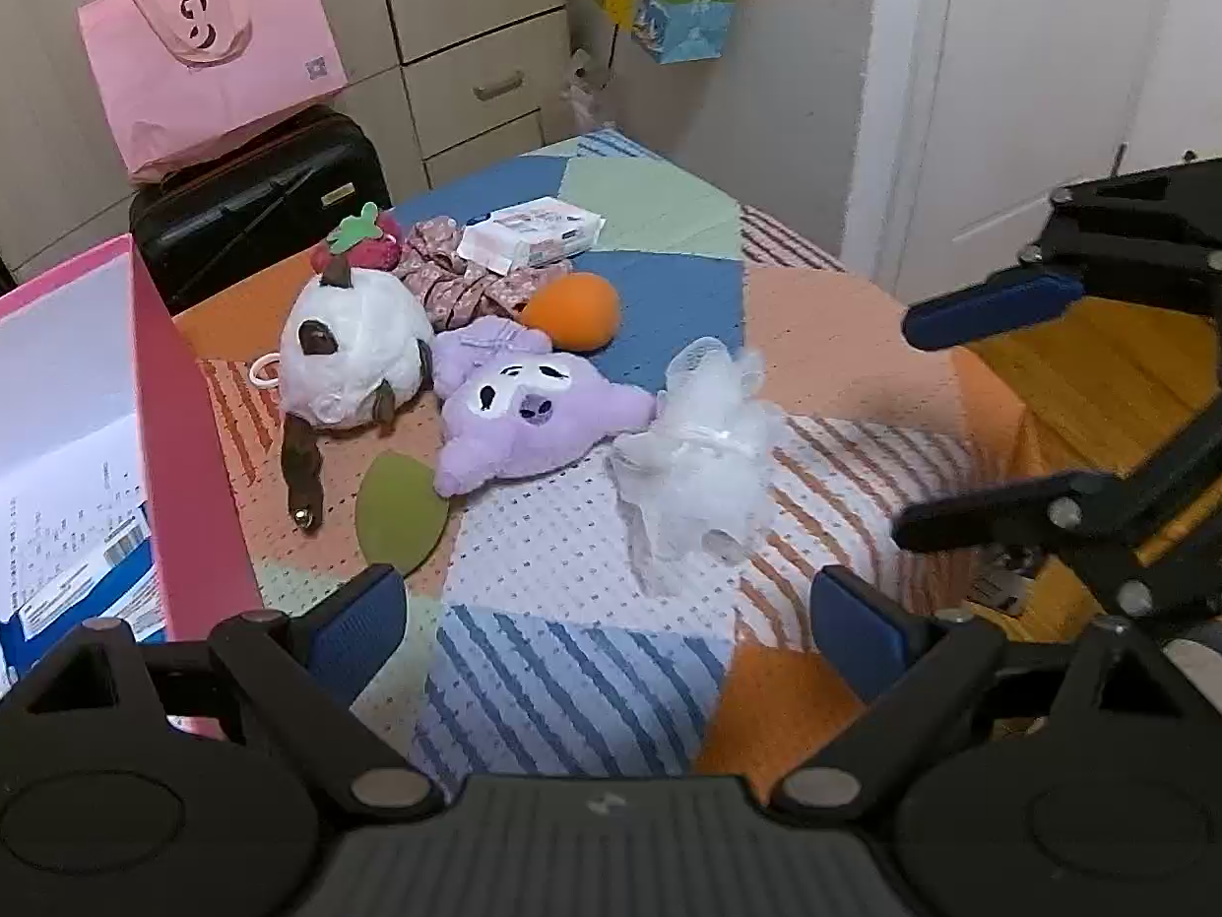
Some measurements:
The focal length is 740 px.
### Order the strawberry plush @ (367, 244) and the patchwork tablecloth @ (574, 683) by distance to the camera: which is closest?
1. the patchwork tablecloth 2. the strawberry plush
1

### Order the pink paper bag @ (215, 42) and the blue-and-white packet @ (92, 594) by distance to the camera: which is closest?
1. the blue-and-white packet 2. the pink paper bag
1

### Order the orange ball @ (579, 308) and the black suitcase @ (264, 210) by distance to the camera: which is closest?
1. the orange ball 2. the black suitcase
1

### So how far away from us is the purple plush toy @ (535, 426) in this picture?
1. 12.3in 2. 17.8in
1

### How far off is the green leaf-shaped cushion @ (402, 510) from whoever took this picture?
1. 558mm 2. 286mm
2

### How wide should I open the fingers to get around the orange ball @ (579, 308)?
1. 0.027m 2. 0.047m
2

